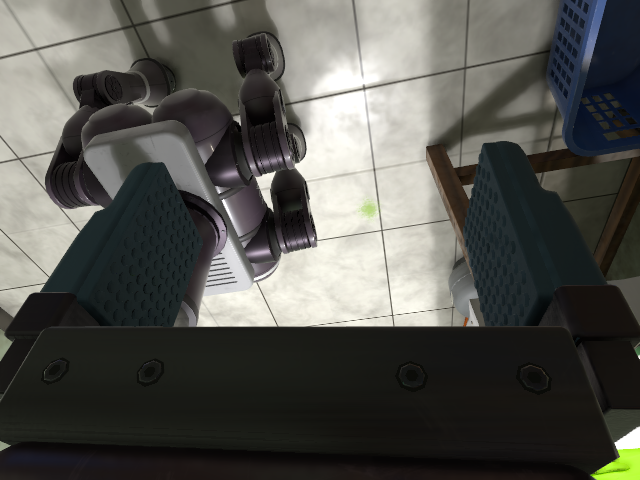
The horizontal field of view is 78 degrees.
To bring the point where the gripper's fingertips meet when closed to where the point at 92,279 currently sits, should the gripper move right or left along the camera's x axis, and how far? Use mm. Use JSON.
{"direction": "left", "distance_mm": 54}

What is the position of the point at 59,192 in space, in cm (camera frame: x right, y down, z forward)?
(-52.8, -9.6, 79.7)

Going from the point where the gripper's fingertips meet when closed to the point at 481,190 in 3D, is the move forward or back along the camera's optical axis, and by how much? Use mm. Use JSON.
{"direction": "back", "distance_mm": 18}

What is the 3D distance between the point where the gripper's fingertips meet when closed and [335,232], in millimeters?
1487

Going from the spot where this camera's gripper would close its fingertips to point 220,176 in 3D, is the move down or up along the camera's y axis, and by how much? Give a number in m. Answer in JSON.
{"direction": "up", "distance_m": 0.107}

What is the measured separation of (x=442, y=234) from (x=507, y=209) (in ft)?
5.282

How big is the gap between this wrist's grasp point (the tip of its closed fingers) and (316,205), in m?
1.393

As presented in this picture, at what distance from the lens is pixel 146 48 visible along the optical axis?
44.06 inches

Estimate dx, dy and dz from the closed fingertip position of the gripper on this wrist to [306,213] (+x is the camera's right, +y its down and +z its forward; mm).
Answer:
(-31, -47, 763)

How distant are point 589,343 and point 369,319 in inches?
79.55

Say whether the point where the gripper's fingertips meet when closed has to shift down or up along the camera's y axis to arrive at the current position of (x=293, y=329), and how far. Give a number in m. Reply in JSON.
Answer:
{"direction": "down", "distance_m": 0.029}

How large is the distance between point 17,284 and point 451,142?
197.1 cm

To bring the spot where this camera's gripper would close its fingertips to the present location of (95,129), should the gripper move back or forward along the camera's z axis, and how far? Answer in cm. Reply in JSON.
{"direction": "forward", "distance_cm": 58.5}

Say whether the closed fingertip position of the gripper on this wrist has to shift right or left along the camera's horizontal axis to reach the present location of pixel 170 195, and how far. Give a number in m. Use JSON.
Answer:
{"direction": "left", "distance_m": 0.049}

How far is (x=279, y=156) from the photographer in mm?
743

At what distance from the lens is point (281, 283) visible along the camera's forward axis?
183.2 cm

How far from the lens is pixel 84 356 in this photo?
70 millimetres

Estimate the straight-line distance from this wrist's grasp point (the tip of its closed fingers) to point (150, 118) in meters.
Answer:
0.745

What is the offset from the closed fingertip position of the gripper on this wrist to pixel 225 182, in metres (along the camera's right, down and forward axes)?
(-0.184, -0.098, 0.631)

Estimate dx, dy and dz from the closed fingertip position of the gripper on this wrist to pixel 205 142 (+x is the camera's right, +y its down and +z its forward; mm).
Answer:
(-208, -163, 581)
